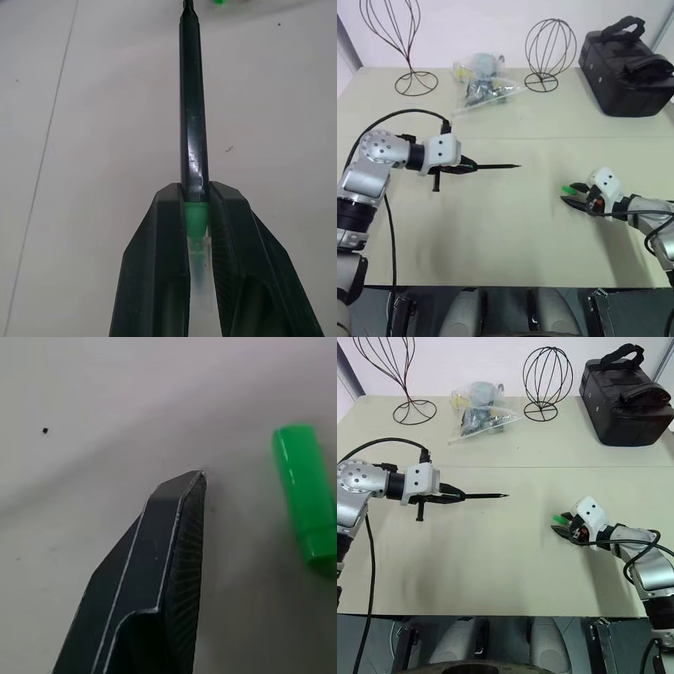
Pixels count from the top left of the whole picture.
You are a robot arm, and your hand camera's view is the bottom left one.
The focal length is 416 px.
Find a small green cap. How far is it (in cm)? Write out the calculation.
Pixel: (308, 489)
Endpoints: (289, 426), (327, 563)
Size in the image = sqrt((327 - 289)^2 + (563 - 426)^2) = 142 px
Physical size ≈ 3.4 cm
Distance = focal length * physical size / size in the image = 416 * 3.4 / 142 = 10.0 cm
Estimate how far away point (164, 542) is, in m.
0.069
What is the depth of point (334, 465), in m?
0.108
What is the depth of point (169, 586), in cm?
6.3
